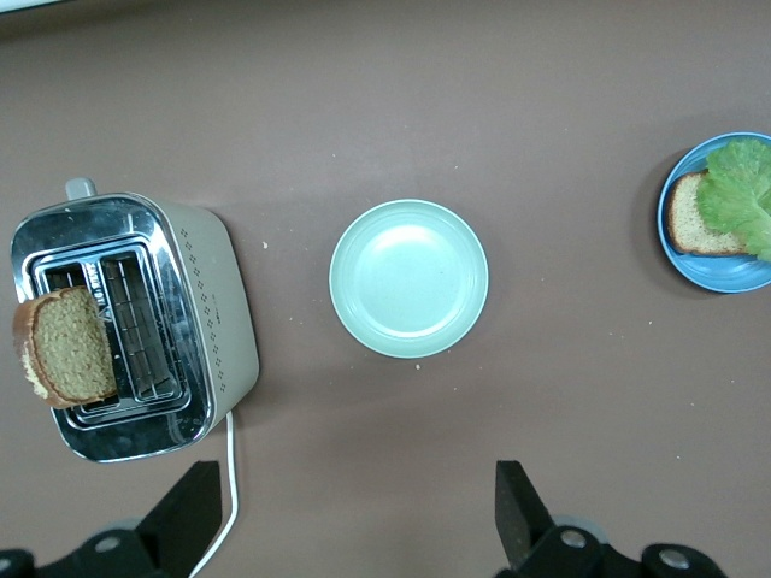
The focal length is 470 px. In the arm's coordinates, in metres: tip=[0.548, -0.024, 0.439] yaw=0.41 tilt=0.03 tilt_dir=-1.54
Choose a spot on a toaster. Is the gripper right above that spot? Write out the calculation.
Toaster: pixel (157, 264)
Going straight down, the gripper lands at: (386, 301)
Error right in the image ≈ -0.202 m
Error up in the image ≈ 0.062 m
Image right, in the arm's axes = (cos(yaw), sin(yaw)) = (cos(0.41), sin(0.41)) = (0.917, 0.399)
Image up, in the arm's axes = (-sin(yaw), cos(yaw)) = (-0.399, 0.917)
Move = error right × image right + error up × image up = -0.202 × (0.917, 0.399) + 0.062 × (-0.399, 0.917) = (-0.210, -0.024) m
Goal = tip + move = (0.548, -0.024) + (-0.210, -0.024) = (0.338, -0.048) m
Distance to move = √((-0.210)² + (-0.024)²) = 0.211 m
Lined up (within 0.02 m)? 0.211 ≥ 0.02, so no
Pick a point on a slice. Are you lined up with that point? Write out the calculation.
Slice: pixel (60, 337)
Going straight down, the gripper lands at: (386, 301)
Error right in the image ≈ -0.280 m
Error up in the image ≈ 0.001 m
Image right, in the arm's axes = (cos(yaw), sin(yaw)) = (cos(0.41), sin(0.41)) = (0.917, 0.399)
Image up, in the arm's axes = (-sin(yaw), cos(yaw)) = (-0.399, 0.917)
Move = error right × image right + error up × image up = -0.280 × (0.917, 0.399) + 0.001 × (-0.399, 0.917) = (-0.257, -0.111) m
Goal = tip + move = (0.548, -0.024) + (-0.257, -0.111) = (0.291, -0.135) m
Distance to move = √((-0.257)² + (-0.111)²) = 0.280 m
Lined up (within 0.02 m)? 0.280 ≥ 0.02, so no
